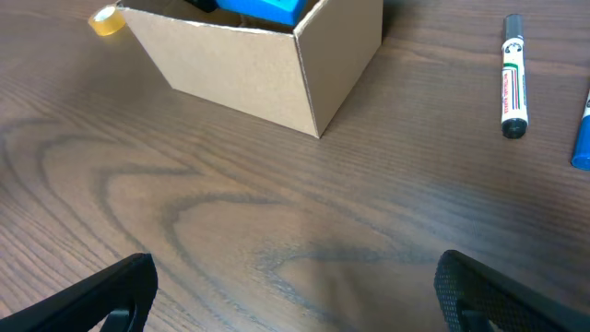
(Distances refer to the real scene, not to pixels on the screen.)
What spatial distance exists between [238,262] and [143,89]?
251mm

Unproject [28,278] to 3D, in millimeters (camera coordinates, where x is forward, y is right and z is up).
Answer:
(239, -213, -92)

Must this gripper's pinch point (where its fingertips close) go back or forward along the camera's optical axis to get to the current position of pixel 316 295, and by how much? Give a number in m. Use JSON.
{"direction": "forward", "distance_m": 0.091}

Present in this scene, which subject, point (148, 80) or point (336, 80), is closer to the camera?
point (336, 80)

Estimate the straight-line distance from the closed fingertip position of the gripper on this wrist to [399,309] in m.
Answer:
0.110

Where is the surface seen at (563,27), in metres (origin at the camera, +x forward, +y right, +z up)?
(0.265, 0.242, 0.123)

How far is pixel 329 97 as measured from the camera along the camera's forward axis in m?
0.239

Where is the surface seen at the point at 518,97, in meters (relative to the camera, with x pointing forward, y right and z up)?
(0.215, 0.164, 0.049)

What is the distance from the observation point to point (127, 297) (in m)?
0.082

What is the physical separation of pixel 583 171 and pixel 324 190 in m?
0.168

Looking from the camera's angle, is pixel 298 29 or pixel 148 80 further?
pixel 148 80

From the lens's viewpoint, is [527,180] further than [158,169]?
No

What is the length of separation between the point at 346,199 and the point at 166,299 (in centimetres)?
14.3

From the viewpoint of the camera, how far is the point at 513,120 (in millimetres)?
207

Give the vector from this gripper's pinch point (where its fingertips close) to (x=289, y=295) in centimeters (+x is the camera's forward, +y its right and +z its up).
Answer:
(9.4, -0.1, -4.8)

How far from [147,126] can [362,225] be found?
0.787 ft

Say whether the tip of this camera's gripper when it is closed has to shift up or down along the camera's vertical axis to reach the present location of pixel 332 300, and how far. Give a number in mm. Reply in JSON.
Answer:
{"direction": "down", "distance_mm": 48}

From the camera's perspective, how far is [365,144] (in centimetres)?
24.0

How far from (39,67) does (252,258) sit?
1.526ft

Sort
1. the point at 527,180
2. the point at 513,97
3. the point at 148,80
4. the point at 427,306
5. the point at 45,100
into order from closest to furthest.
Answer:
1. the point at 427,306
2. the point at 527,180
3. the point at 513,97
4. the point at 148,80
5. the point at 45,100

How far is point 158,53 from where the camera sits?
0.907ft

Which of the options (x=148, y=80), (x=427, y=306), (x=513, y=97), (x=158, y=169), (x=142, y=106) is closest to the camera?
(x=427, y=306)

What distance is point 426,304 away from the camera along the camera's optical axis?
0.170 metres

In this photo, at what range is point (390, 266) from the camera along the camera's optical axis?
18.5cm

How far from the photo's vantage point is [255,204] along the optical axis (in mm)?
231

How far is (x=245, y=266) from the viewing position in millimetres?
206

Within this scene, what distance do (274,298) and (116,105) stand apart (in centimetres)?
28.9
